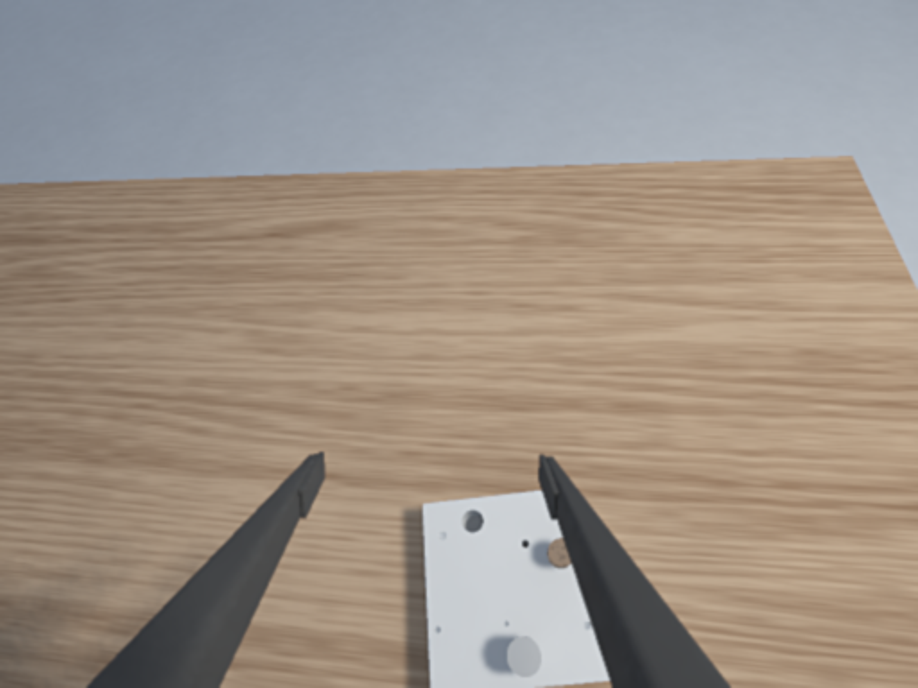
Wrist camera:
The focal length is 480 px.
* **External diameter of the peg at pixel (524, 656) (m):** 0.026
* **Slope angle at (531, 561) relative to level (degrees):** 0
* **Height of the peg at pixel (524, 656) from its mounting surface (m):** 0.027
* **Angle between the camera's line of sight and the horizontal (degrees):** 59
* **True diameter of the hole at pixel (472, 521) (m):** 0.021
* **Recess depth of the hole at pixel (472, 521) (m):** 0.028
